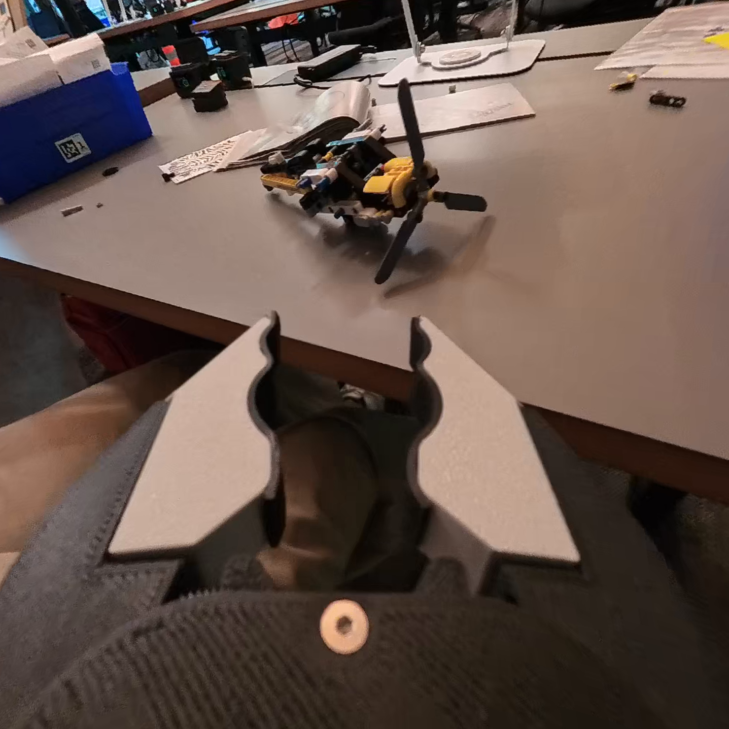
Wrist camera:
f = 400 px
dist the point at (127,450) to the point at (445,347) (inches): 3.3
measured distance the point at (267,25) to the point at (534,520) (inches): 114.5
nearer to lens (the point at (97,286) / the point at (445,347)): point at (445,347)
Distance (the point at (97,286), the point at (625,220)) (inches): 16.6
